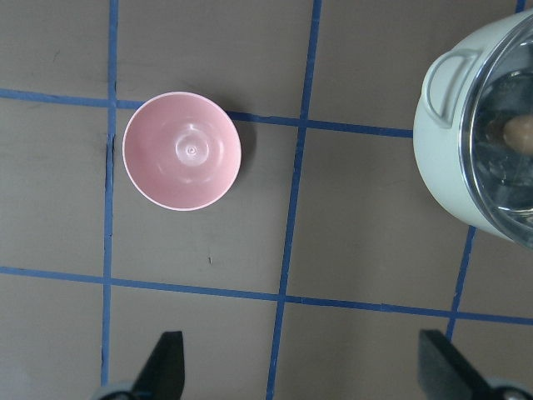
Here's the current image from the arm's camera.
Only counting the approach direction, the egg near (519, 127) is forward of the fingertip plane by 11 in.
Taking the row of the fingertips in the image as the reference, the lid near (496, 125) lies above it.
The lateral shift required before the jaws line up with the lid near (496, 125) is 10 in to the right.
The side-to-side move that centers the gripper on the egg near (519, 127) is 10 in to the right.
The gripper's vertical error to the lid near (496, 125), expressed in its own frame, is 4 in up.
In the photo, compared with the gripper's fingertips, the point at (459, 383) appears lower.
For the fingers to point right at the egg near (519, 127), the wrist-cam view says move up.
